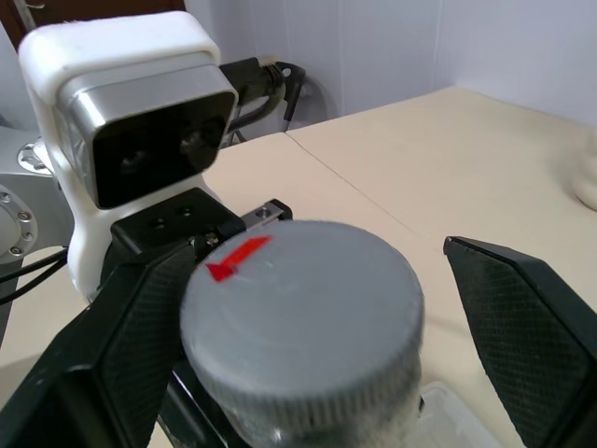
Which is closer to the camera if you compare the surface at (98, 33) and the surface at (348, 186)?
The surface at (98, 33)
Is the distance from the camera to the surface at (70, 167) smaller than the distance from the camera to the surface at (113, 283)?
No
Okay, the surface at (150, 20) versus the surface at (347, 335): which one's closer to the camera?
The surface at (347, 335)
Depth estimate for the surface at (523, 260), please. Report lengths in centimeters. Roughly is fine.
7 centimeters
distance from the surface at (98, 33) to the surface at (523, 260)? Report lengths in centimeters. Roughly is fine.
11 centimeters
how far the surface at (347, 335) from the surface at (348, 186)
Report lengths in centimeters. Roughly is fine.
46 centimeters
